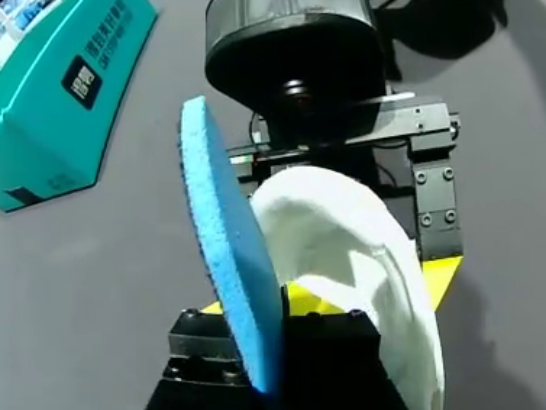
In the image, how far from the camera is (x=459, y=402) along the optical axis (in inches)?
5.28

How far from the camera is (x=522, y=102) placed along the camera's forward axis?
0.187 m

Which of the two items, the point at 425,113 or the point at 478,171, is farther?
the point at 478,171

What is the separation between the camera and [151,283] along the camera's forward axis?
0.786 ft

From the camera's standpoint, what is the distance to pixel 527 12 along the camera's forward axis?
21.3 centimetres

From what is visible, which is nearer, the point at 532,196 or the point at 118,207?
the point at 532,196

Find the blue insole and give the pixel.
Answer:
(223,261)

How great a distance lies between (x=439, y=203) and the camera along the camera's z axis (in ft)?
0.421

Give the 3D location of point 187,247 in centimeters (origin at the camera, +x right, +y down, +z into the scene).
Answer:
(-6.9, 3.5, 24.1)

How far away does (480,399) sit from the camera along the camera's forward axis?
12.9 cm

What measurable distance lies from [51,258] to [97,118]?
184mm

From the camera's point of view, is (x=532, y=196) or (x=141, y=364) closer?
(x=532, y=196)

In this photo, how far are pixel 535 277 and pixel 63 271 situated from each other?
1.421 feet

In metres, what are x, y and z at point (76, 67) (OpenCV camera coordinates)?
(-0.242, -0.157, 0.287)

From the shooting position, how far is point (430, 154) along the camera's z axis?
12.8cm

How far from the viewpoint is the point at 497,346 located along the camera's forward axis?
5.45 inches

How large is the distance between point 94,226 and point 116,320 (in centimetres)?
10.9

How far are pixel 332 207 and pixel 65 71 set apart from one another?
13.75 inches
